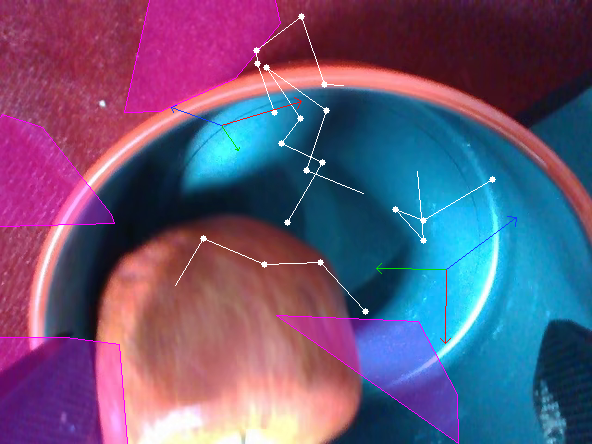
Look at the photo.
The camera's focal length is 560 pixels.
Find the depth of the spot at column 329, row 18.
~17.6 cm
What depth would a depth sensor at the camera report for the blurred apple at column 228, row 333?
~13.1 cm
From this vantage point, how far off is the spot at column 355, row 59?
~18.0 cm
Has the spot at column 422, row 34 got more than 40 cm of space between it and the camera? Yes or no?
No
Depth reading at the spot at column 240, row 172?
~19.1 cm
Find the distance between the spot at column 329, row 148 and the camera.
~19.1 cm
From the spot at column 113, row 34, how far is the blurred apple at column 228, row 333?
~10.6 cm
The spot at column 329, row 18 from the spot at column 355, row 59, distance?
~1.5 cm
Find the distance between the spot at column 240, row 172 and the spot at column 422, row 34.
~7.3 cm
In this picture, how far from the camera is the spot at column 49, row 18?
~17.8 cm
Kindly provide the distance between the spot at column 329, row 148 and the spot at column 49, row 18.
~9.8 cm
